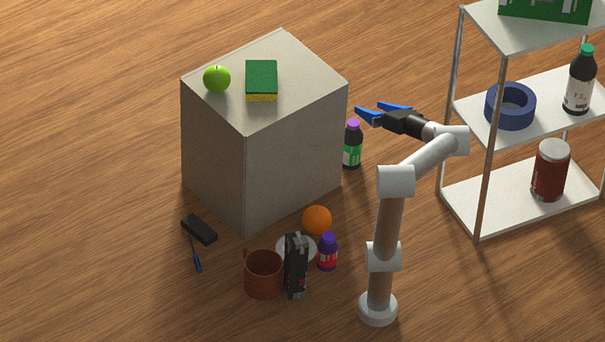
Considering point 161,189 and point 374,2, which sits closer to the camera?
point 161,189

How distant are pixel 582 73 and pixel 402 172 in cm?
59.1

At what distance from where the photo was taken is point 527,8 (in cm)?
370.0

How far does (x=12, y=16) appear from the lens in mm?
4556

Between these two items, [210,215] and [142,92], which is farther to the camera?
[142,92]

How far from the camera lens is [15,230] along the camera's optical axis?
4.015 meters

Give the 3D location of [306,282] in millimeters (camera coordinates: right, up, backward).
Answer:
(9, -250, -3870)

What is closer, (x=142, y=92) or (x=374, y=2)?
(x=142, y=92)

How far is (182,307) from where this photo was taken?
3869 mm

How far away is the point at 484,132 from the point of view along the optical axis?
3.877 meters

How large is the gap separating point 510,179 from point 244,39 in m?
0.829

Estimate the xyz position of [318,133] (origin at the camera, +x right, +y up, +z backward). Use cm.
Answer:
(3.7, 8.6, -396.5)

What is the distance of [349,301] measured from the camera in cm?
390.0

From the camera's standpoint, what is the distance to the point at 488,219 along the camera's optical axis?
4080 mm

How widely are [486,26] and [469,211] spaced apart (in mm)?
569

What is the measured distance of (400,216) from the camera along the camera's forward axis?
358.6 centimetres

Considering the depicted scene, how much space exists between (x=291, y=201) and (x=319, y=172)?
0.316 feet
